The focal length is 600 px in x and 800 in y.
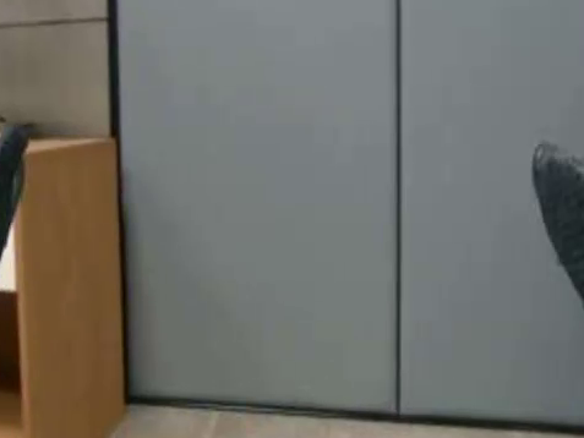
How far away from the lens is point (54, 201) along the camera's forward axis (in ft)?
3.063

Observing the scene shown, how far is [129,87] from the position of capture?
3.768 feet

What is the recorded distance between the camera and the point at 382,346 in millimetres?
1142

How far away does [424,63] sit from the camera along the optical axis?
1071 mm

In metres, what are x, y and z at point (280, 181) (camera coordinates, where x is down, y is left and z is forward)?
(-0.054, 0.023, 1.130)

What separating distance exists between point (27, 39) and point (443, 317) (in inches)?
35.92

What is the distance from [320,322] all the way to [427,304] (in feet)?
0.650

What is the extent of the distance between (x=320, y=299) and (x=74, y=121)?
1.833 feet

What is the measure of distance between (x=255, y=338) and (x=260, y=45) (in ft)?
1.382

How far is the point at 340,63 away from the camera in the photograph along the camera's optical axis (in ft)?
3.575

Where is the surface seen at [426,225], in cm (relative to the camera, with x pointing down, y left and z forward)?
(0.8, -24.0, 110.4)

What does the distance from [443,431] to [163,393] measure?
1.766ft

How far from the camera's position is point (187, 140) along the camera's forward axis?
1.145m

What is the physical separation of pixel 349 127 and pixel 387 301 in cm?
25.1

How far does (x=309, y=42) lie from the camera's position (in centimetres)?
109.3

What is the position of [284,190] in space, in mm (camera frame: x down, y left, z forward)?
(-42, 16, 1131)

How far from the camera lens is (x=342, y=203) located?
44.09 inches

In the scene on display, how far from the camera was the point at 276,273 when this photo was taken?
115.2 centimetres
